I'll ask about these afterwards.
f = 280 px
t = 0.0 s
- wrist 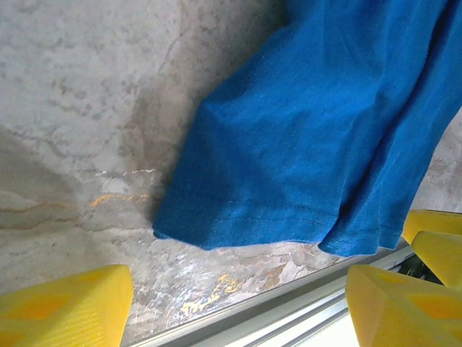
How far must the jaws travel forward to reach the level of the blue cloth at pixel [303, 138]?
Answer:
1.9 inches.
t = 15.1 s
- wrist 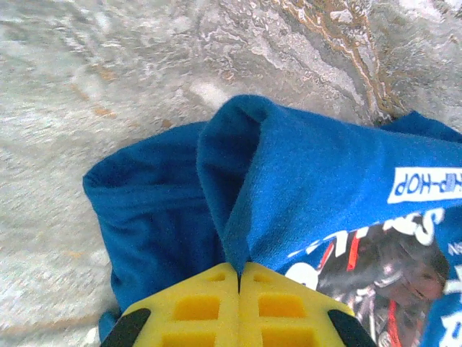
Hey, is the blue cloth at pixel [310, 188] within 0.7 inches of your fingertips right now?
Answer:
No.
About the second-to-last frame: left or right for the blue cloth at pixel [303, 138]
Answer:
Right.
